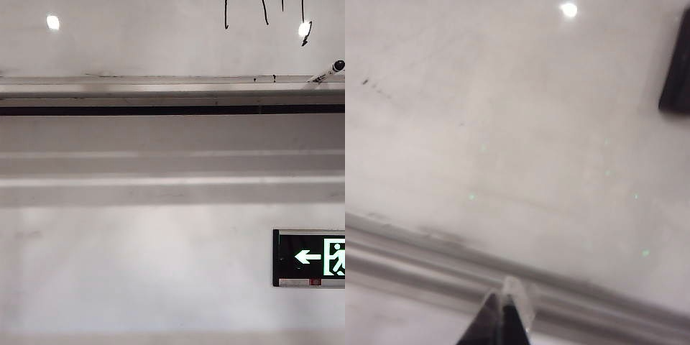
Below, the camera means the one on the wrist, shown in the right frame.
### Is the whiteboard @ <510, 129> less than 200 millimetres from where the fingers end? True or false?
False

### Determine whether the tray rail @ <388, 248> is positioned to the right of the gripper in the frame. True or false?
False

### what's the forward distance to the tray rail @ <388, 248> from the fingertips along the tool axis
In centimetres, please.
25.3 centimetres in the pointing direction.

